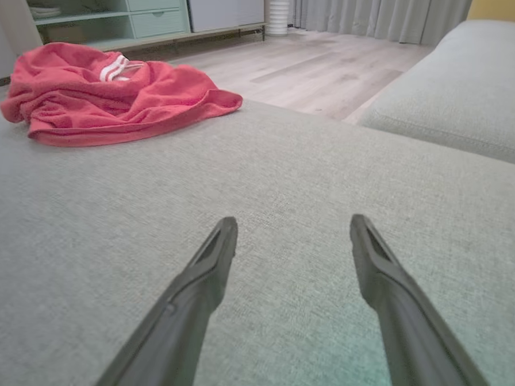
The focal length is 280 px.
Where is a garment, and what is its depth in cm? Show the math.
Location: (104, 96)
Edge pixels: (10, 84), (200, 121)
Size in pixels = sqrt((200 - 10)**2 + (121 - 84)**2) = 194 px
True size ~ 19.3 cm
Distance from the camera = focal length * true size / size in pixels = 280 * 19.3 / 194 = 27.9 cm
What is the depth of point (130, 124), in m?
0.267
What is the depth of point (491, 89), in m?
0.508
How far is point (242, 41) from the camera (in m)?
2.776
